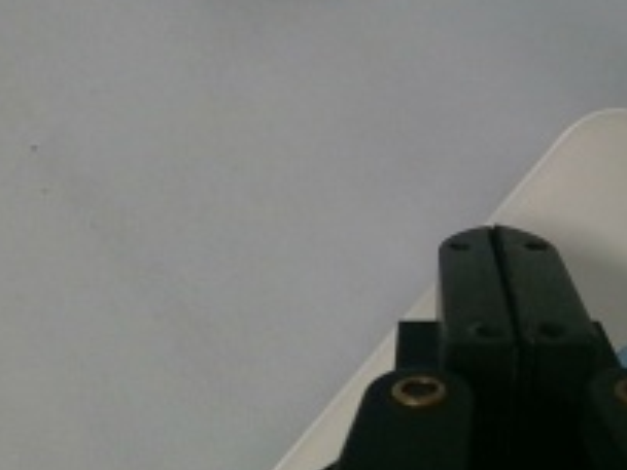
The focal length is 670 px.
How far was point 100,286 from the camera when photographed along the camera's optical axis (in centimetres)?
16.8

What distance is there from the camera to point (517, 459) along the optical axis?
7.6 centimetres

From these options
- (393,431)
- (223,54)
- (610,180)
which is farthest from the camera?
(223,54)

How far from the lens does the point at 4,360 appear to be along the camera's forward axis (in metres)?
0.172

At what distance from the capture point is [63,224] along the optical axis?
17.7 cm

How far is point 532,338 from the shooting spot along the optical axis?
73 mm

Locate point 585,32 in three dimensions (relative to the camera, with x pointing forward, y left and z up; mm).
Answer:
(140, -60, 45)

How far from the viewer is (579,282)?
4.21 inches

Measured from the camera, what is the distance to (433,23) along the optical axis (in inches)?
6.05

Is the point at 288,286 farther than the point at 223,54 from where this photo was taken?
No

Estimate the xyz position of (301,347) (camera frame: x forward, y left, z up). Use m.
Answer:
(0.146, 0.002, -0.024)

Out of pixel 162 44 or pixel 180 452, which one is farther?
pixel 162 44

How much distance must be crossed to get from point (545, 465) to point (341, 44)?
0.114 meters

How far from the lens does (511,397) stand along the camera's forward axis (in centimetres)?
7.5

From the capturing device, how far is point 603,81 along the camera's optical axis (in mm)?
135

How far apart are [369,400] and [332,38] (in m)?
0.112

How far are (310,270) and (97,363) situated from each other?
0.179 ft

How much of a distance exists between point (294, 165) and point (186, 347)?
48 millimetres

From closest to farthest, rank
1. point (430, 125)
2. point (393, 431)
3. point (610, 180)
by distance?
point (393, 431) < point (610, 180) < point (430, 125)

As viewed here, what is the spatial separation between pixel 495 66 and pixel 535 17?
15 millimetres

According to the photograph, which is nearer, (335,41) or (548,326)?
(548,326)

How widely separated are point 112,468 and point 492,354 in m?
0.109

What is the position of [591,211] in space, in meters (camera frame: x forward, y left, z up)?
(0.109, -0.048, 0.004)
